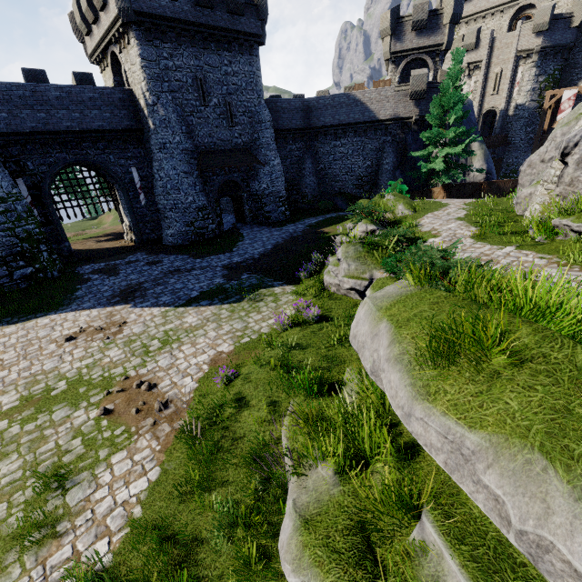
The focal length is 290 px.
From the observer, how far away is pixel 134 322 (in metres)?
11.7

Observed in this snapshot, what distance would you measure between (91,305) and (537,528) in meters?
16.1

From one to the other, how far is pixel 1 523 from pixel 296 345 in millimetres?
6976

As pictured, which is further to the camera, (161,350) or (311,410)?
(161,350)

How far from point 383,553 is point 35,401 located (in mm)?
9492

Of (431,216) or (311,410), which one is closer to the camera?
(311,410)

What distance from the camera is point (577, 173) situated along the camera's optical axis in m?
9.66

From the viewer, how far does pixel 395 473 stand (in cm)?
408

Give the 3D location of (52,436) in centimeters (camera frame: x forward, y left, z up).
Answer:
(702, 576, -352)

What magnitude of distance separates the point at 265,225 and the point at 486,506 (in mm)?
25466

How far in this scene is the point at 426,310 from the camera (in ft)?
14.6

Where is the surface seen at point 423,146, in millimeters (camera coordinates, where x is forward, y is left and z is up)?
(28094, -12774, 13915)

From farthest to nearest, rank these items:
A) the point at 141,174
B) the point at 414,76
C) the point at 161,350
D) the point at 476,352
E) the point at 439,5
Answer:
the point at 439,5 → the point at 414,76 → the point at 141,174 → the point at 161,350 → the point at 476,352

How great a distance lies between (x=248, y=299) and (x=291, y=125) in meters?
23.7

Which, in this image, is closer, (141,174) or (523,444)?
(523,444)

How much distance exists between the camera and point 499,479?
2340mm

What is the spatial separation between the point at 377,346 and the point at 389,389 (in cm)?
98

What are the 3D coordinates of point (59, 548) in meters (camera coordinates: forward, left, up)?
(4.93, 3.92, -4.37)

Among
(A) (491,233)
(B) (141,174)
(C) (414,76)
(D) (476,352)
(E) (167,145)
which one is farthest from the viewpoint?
(C) (414,76)

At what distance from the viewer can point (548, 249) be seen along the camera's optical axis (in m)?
8.70

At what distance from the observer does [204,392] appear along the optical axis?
310 inches

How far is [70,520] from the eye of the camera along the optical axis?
5.31 metres

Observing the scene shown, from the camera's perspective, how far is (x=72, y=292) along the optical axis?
16062mm
